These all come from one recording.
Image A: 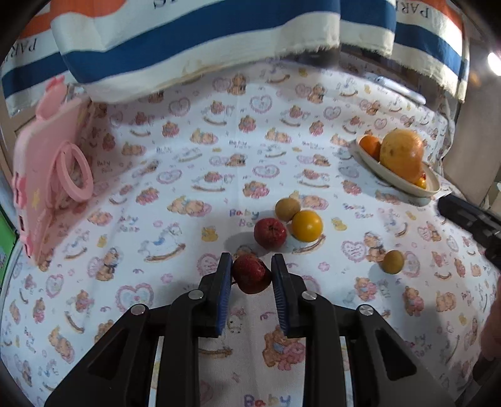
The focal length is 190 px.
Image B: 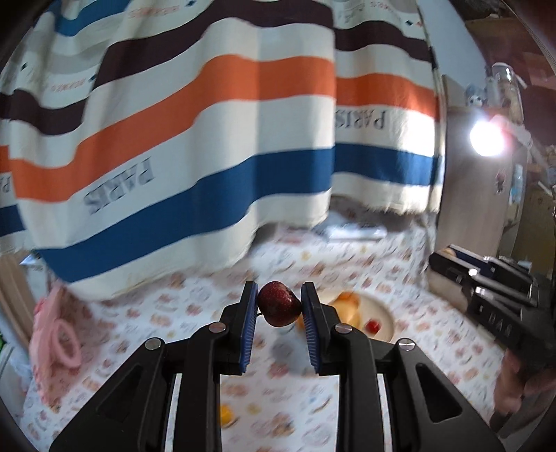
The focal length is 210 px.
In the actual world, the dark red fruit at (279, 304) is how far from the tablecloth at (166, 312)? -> ~34.9 cm.
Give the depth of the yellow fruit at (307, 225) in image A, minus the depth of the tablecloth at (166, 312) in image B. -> -20.0 cm.
